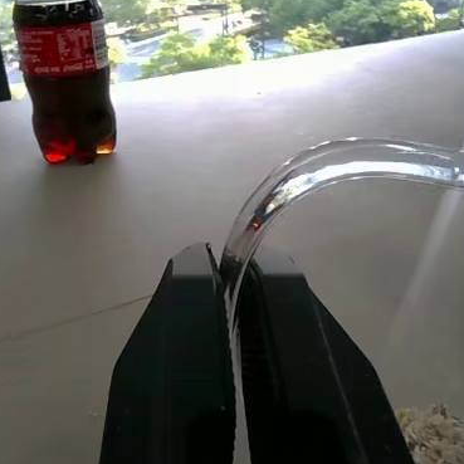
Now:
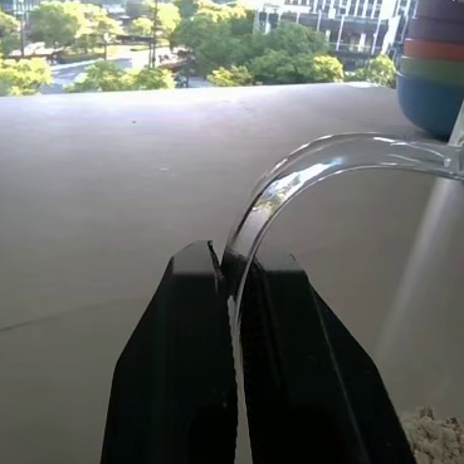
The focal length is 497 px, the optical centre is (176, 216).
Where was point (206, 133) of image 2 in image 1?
[327, 96]
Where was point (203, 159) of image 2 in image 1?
[333, 120]
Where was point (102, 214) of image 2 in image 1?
[265, 177]
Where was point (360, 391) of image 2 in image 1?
on the gripper
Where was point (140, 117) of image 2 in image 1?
[259, 86]
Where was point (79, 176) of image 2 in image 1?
[229, 146]
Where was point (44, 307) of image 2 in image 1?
hidden
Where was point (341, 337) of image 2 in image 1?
on the gripper
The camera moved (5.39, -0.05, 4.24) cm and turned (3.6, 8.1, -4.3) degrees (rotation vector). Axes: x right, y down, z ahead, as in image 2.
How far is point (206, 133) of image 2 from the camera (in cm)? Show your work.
Match in image 1: (327, 96)
Lens distortion: small
With the camera's turn undone = (327, 96) rotated by (-3.6, -8.1, 4.3) degrees = (259, 140)
Parallax in x = 259 - 206 = 53 px
Pixels from centre = 259 - 176 = 83 px
Depth = (focal length * move right - pixels from centre * move ahead) / parallax = (497 * 5.39 - 83 * 4.24) / 53 = (2678.83 - 351.92) / 53 = 2326.91 / 53 = 43.9 cm
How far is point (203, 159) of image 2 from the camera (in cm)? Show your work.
Match in image 1: (333, 120)
Lens distortion: small
With the camera's turn undone = (333, 120) rotated by (-3.6, -8.1, 4.3) degrees = (263, 164)
Parallax in x = 263 - 203 = 60 px
Pixels from centre = 263 - 176 = 87 px
Depth = (focal length * move right - pixels from centre * move ahead) / parallax = (497 * 5.39 - 87 * 4.24) / 60 = (2678.83 - 368.88) / 60 = 2309.95 / 60 = 38.5 cm
